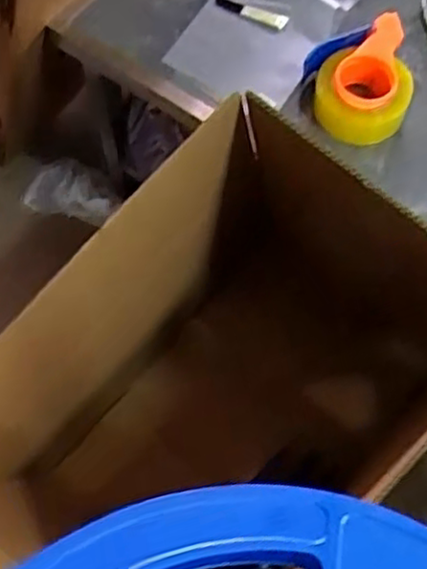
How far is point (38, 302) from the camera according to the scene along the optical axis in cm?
73.3

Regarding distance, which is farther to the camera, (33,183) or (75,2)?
(33,183)

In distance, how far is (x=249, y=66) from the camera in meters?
0.981

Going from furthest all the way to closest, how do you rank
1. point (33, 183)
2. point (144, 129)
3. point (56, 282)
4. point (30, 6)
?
point (33, 183), point (144, 129), point (30, 6), point (56, 282)

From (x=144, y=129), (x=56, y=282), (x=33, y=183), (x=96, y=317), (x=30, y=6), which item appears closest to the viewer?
(x=56, y=282)

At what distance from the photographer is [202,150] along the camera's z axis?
78.6 centimetres

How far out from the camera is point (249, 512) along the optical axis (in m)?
0.321

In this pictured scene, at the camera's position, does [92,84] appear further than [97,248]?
Yes

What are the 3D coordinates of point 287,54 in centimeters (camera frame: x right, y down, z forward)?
(10.2, -31.4, 99.3)

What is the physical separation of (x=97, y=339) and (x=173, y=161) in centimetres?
26.5

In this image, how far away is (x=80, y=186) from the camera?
1.369 metres

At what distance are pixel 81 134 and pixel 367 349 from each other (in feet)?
2.177

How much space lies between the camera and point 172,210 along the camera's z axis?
2.716 ft

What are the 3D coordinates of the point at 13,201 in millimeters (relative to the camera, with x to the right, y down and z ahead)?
(-396, -165, 1443)

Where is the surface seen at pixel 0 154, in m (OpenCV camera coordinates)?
(-0.416, -0.253, 1.422)

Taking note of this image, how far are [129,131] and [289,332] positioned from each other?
16.53 inches

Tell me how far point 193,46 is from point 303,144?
0.964 feet

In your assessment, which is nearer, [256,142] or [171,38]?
[256,142]

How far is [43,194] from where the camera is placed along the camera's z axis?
138.0 centimetres

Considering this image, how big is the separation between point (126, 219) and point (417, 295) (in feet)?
1.763

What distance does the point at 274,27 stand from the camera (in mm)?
1003

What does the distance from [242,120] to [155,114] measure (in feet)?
1.165

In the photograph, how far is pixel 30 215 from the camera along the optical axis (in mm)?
1411
